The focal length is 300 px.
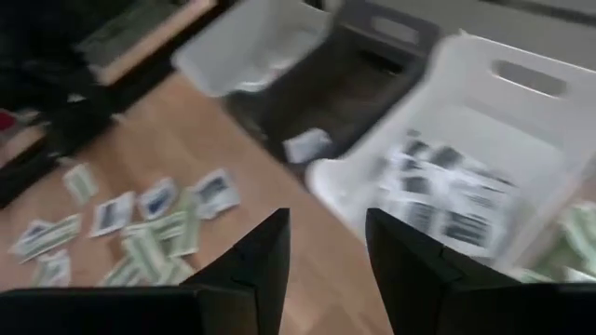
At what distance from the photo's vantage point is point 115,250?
361 mm

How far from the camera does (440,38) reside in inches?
10.72

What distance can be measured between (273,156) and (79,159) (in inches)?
13.74

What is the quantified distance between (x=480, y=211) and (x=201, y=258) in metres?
0.268

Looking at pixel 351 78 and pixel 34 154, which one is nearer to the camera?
pixel 351 78

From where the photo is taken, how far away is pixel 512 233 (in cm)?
21.8

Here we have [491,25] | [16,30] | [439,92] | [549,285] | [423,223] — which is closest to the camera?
[549,285]

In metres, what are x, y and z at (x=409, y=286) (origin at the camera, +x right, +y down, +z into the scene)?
(0.025, 0.029, 0.072)

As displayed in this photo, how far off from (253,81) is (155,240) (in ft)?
0.824

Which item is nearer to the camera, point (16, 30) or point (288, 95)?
point (288, 95)

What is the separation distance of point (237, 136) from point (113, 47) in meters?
2.991

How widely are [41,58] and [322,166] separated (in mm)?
509

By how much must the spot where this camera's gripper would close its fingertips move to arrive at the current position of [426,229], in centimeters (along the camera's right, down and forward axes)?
(8.4, 3.0, 12.3)

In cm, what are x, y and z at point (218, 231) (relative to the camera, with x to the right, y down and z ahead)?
(-9.4, 7.1, 33.1)

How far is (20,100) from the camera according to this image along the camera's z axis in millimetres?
419

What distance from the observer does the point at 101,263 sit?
0.357 metres

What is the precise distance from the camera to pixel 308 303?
26.4 cm

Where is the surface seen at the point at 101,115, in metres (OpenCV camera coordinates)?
(-0.332, -0.083, 0.489)

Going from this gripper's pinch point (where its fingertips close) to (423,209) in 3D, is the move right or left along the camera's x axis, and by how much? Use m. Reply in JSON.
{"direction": "right", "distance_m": 0.085}

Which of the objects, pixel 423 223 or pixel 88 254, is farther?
pixel 88 254

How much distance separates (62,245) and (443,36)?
1.672 feet

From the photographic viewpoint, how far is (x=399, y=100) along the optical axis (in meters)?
0.270

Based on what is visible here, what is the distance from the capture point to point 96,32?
2.875 meters

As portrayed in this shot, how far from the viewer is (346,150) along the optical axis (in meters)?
0.259

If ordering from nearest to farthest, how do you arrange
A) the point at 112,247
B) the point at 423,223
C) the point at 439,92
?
1. the point at 423,223
2. the point at 439,92
3. the point at 112,247

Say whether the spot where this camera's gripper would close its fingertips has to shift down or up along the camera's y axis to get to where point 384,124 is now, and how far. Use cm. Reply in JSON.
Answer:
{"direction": "up", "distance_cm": 5.7}

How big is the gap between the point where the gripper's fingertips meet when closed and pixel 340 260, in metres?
0.180
